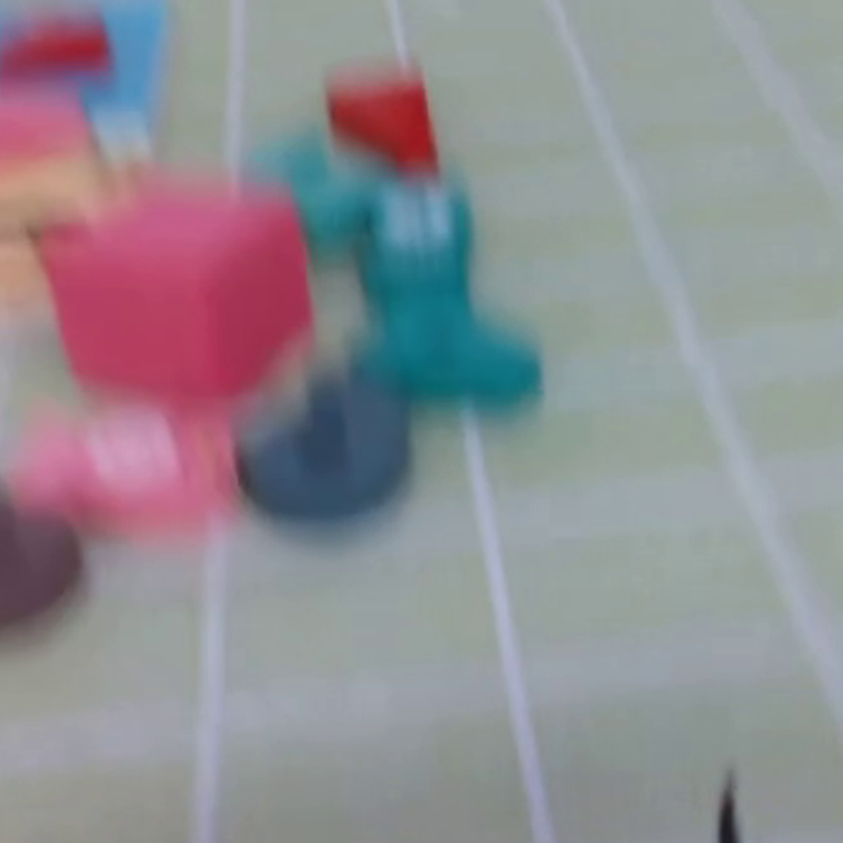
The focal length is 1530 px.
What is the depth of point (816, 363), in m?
0.321
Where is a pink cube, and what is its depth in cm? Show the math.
Pixel: (178, 289)
Endpoints: (60, 325), (306, 266)
Apparent span = sqrt((306 - 60)^2 + (325 - 266)^2) = 253 px
Real span: about 5.2 cm
Distance from the camera = focal length * real span / apparent span = 1530 * 5.2 / 253 = 31.4 cm
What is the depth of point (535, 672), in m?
0.256
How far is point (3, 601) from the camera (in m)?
0.263
